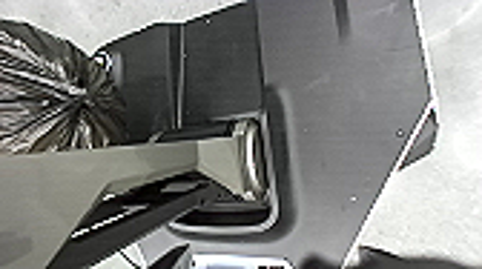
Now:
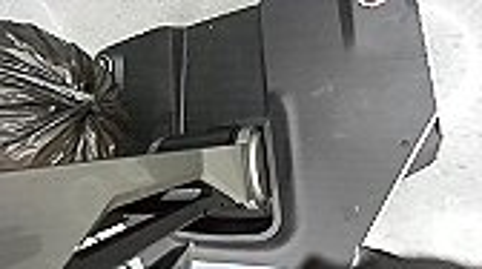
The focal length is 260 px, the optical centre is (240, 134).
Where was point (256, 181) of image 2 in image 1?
[253, 173]
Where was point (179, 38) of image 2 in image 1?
[176, 33]
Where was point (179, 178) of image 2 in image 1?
[175, 168]
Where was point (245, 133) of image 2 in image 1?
[242, 124]
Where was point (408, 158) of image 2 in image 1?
[402, 150]
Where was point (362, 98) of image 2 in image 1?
[358, 89]
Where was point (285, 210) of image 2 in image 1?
[282, 201]
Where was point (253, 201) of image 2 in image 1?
[251, 193]
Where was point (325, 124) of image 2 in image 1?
[321, 116]
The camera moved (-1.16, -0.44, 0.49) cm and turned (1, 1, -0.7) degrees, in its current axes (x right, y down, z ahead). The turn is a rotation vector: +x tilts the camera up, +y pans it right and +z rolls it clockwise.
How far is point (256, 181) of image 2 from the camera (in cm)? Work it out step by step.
In image 1: (253, 173)
Lens distortion: small
Corrected for the turn = (253, 173) rotated by (-1, -1, 0.7) degrees = (248, 178)
Shift in x = 248 - 256 = -8 px, too small to triangulate
Depth by eye ≈ 32.5 cm
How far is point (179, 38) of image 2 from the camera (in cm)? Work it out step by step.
In image 1: (176, 33)
Lens distortion: small
Corrected for the turn = (176, 33) rotated by (-1, -1, 0.7) degrees = (173, 37)
Shift in x = 173 - 179 = -6 px, too small to triangulate
Depth by eye ≈ 52.6 cm
